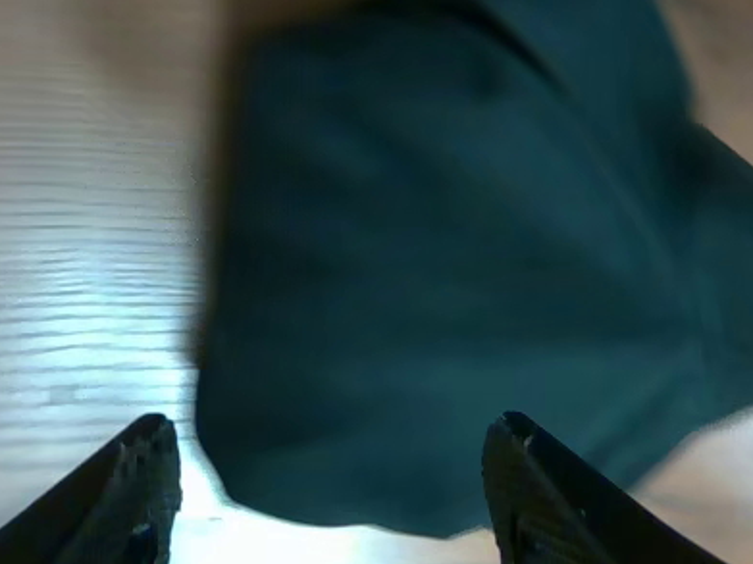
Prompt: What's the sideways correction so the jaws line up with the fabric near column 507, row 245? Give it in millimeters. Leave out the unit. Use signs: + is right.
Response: +61

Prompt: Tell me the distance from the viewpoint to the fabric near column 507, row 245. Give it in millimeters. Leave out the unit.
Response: 217

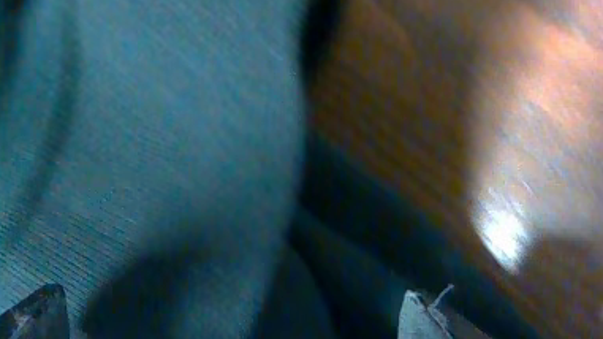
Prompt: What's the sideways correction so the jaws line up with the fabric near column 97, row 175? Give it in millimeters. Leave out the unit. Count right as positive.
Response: -29

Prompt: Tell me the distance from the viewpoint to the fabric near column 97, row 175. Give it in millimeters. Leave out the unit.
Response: 108

